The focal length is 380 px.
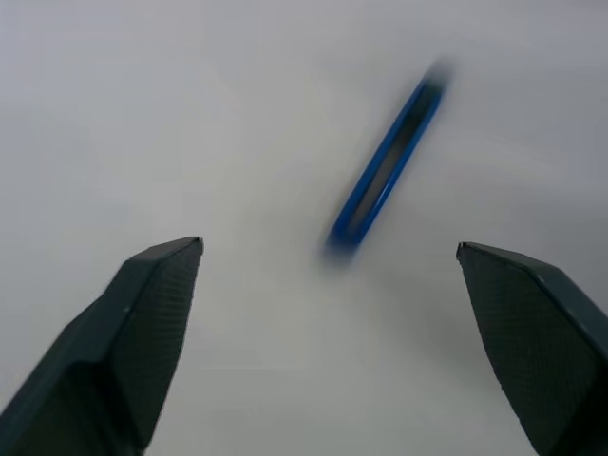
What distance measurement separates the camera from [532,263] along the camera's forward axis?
0.245 feet

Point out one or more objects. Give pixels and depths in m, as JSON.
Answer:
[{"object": "cutter", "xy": [385, 171], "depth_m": 0.195}]

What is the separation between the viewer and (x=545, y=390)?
67mm

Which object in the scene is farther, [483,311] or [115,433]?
[483,311]

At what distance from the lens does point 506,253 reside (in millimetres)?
87

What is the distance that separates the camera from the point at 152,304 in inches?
2.73

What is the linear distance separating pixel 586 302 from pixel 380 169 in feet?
0.454

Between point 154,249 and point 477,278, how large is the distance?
0.082 meters

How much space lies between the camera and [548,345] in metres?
0.066

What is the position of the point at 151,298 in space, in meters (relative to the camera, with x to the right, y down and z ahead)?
(-0.028, 0.013, 0.069)

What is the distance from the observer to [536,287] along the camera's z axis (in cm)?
6.9

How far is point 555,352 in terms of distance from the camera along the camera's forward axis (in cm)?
6.4

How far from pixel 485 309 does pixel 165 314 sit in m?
0.072

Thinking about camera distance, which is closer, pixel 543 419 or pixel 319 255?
pixel 543 419

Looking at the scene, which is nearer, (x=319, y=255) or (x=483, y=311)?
(x=483, y=311)

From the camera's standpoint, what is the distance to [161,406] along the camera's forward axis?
0.074 metres

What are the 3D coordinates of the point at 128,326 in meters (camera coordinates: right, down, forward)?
(-0.029, 0.016, 0.061)

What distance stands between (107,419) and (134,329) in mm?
15
